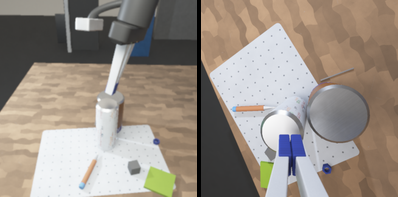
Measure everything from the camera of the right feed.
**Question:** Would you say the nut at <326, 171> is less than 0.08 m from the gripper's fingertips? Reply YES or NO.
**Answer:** NO

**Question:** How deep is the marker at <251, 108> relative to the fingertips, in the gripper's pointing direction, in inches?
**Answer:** 6.4

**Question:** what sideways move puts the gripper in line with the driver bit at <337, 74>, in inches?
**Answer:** right by 4.0

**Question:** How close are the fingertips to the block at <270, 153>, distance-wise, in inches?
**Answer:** 6.9

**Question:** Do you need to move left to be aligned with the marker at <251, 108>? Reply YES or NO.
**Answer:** YES

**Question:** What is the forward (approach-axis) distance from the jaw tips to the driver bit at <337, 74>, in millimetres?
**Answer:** 144

